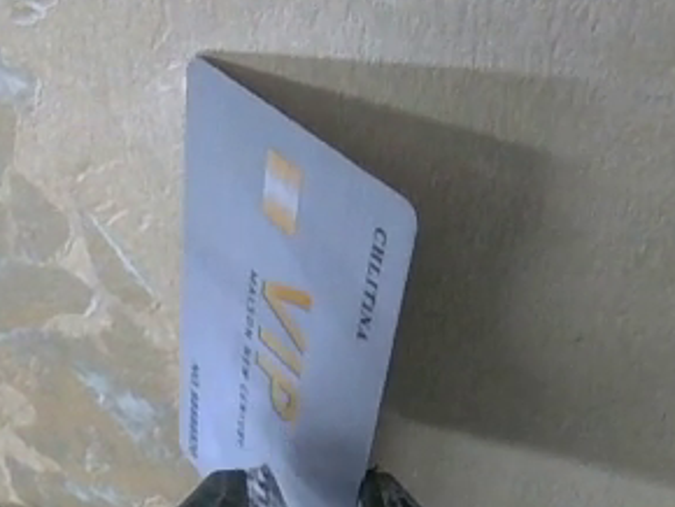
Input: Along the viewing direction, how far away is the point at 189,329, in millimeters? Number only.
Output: 169
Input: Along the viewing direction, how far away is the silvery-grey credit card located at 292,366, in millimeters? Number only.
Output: 146
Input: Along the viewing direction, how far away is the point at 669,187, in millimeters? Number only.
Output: 123
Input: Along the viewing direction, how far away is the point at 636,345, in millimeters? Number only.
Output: 134
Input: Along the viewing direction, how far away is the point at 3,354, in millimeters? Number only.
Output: 203
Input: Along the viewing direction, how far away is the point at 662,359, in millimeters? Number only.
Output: 133
